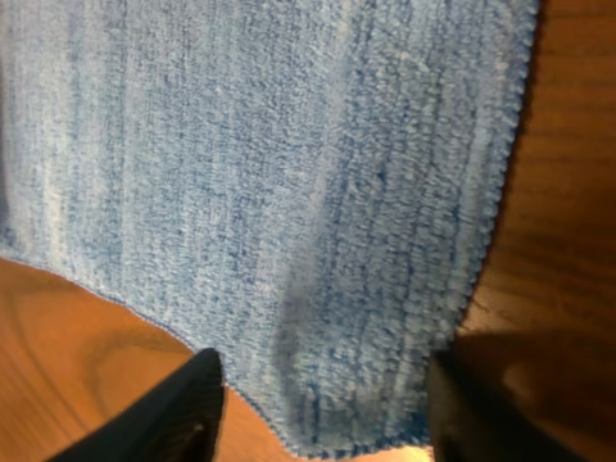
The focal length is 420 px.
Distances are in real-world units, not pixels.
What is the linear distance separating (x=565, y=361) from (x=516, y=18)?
68mm

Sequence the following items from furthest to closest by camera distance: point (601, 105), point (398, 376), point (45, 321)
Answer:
point (45, 321) → point (398, 376) → point (601, 105)

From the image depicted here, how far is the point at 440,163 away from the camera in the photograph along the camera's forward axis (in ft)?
0.293

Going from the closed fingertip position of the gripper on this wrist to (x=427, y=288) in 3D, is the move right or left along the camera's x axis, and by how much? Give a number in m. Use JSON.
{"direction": "right", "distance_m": 0.023}

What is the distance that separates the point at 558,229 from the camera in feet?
0.254

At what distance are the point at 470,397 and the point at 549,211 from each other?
3.8 cm

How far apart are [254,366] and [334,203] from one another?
0.058 meters

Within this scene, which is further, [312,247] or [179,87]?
[179,87]

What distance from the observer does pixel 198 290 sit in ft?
0.459

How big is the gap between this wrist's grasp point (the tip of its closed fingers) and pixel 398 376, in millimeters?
19

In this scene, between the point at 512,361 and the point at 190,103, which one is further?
the point at 190,103

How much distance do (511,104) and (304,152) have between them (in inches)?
2.02

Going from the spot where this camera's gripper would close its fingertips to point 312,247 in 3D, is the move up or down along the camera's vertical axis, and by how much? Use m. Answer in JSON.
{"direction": "up", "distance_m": 0.030}

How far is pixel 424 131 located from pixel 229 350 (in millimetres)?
90

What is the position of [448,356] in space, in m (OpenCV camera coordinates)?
(0.030, 0.027, 0.088)

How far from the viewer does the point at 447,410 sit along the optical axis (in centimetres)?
7.9

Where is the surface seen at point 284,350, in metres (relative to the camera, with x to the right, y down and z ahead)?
(-0.007, 0.034, 0.119)

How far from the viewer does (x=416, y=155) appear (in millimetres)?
92

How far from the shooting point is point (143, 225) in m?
0.155

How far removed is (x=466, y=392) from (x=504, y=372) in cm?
2.0

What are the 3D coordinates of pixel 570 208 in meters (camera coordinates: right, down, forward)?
(0.050, -0.004, 0.076)

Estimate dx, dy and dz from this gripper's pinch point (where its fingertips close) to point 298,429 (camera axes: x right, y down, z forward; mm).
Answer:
(-6, 21, 22)

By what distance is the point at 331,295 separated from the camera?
0.109 meters

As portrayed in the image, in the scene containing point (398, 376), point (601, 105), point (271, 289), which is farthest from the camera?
point (271, 289)

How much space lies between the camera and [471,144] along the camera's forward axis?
8.5 cm

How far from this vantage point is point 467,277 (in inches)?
3.47

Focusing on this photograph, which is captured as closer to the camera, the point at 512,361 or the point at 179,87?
the point at 512,361
